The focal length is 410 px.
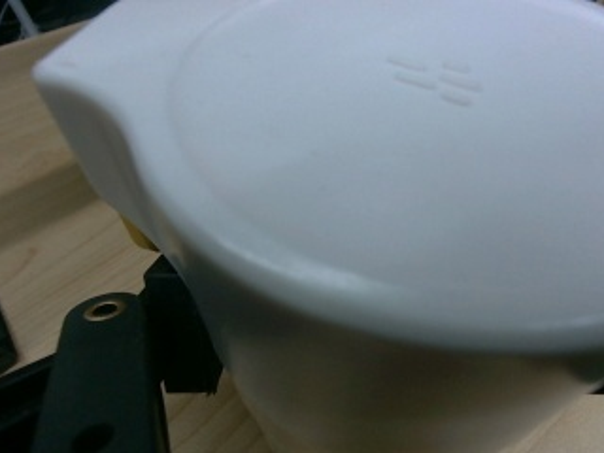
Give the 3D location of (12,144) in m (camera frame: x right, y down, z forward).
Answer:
(-0.160, -0.046, 0.242)

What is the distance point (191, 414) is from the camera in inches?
5.65

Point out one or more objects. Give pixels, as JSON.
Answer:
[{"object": "lid", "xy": [431, 161]}]

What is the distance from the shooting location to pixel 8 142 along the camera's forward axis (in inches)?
9.58

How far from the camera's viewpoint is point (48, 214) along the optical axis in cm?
20.7

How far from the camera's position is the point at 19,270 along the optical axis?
18.7cm

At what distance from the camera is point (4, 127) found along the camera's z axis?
25.2 cm

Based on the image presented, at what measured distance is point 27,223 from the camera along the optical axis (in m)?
0.204

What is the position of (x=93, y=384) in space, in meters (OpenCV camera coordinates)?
(-0.031, 0.023, 0.063)

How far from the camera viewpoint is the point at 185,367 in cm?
8.8

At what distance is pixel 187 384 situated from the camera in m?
0.090
